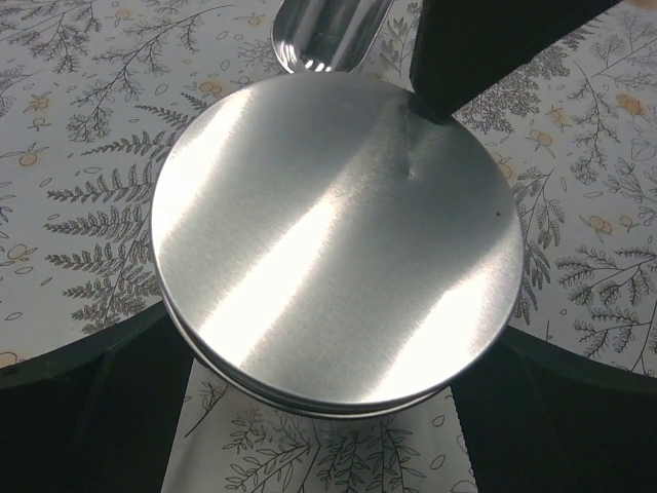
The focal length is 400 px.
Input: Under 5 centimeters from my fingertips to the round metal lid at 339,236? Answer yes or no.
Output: No.
